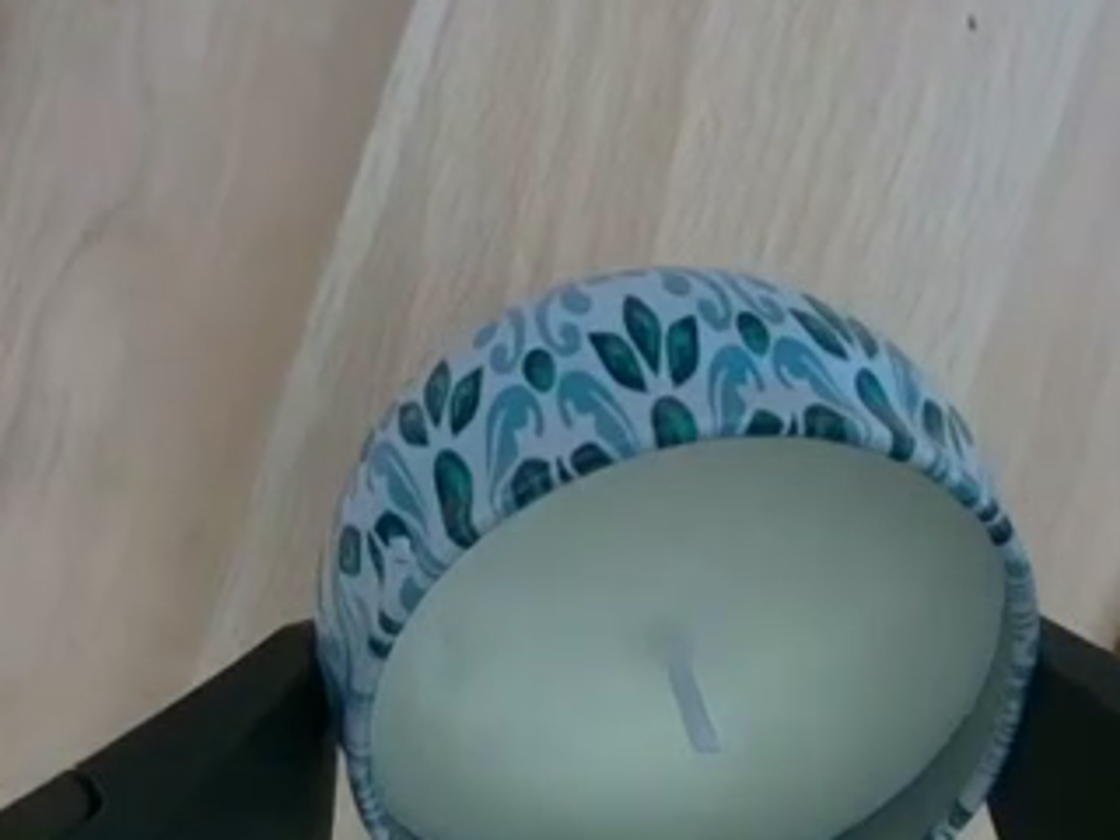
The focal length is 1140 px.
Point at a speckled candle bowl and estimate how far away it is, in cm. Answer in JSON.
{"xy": [680, 624], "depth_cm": 9.8}
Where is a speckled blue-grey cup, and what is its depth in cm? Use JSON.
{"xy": [649, 362], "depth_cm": 8.4}
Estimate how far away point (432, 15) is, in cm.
13.1
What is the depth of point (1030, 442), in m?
0.160
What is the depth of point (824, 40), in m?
0.144
